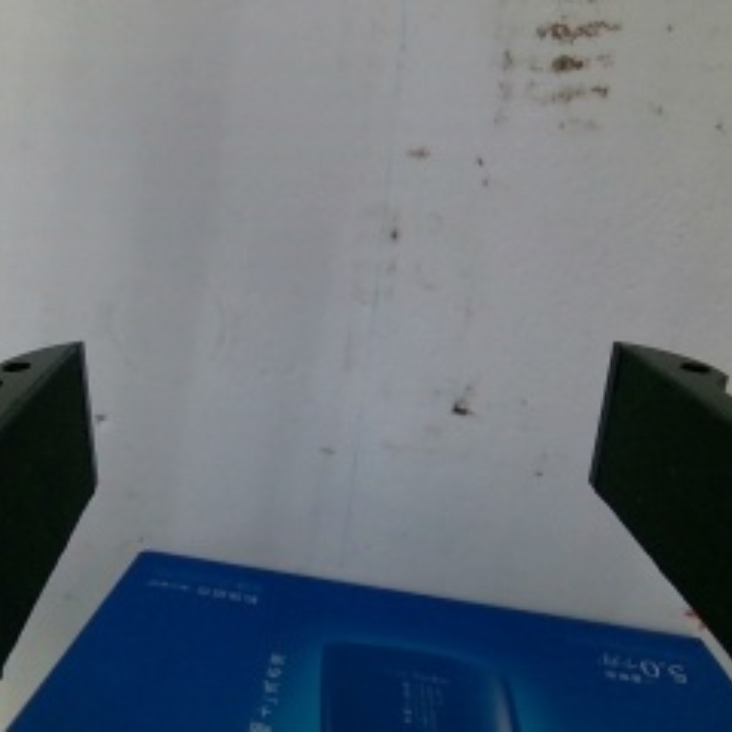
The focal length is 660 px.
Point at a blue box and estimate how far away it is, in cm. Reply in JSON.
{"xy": [221, 648], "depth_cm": 24.1}
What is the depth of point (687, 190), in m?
0.244
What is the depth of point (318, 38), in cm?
24.8
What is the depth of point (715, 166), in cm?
24.1
